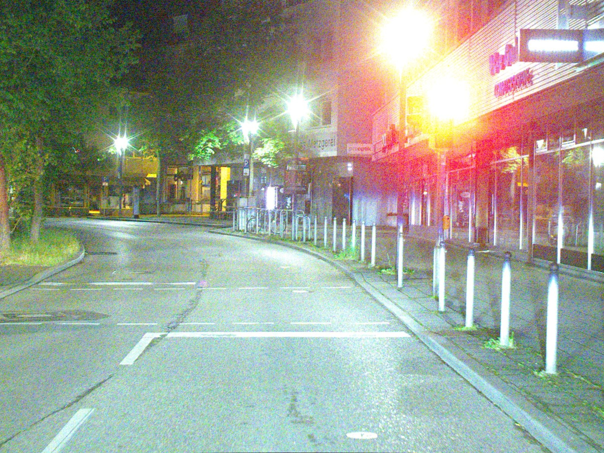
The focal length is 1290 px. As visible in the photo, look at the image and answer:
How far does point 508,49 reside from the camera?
25485 mm

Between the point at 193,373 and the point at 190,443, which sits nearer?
the point at 190,443

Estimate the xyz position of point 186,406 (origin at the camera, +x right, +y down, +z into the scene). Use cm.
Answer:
(-85, 132, 956)

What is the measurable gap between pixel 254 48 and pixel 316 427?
167 ft

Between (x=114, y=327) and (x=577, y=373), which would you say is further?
(x=114, y=327)

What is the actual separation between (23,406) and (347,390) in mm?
2562

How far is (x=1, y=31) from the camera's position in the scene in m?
26.1

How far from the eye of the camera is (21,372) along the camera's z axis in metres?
11.4

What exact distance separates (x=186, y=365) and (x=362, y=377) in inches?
69.9

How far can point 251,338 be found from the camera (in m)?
14.2

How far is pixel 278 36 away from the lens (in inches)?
2341

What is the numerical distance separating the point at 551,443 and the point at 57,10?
22083 millimetres

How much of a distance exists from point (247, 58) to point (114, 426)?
50.9 meters

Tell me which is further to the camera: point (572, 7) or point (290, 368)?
point (572, 7)

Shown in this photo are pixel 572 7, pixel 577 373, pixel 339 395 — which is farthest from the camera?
pixel 572 7

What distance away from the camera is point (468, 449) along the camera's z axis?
799cm

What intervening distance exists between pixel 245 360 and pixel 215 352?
625 mm

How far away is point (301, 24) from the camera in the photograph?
216ft

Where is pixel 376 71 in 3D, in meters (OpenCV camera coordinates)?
(3.54, -7.25, 60.89)

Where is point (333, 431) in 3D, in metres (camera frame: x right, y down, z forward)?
(0.21, 1.36, 8.68)

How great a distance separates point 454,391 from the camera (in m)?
10.4

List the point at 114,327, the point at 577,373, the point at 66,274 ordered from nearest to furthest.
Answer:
1. the point at 577,373
2. the point at 114,327
3. the point at 66,274

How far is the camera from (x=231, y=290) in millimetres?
21495
